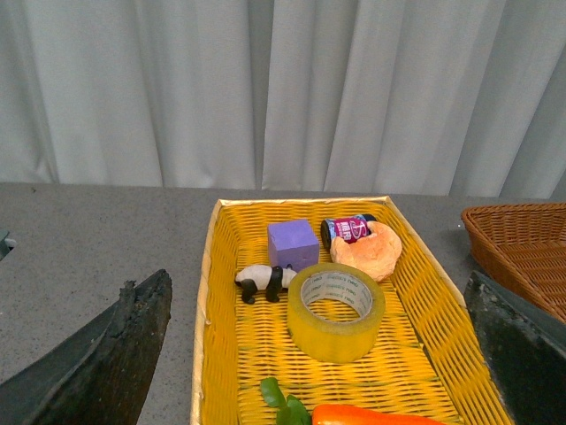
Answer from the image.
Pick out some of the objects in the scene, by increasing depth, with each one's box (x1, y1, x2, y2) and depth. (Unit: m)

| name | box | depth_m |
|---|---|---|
| yellow tape roll | [287, 263, 385, 363] | 0.365 |
| yellow plastic basket | [190, 197, 513, 425] | 0.391 |
| black and white toy animal | [235, 265, 296, 305] | 0.435 |
| purple cube | [268, 219, 319, 272] | 0.454 |
| brown woven basket | [462, 203, 566, 323] | 0.574 |

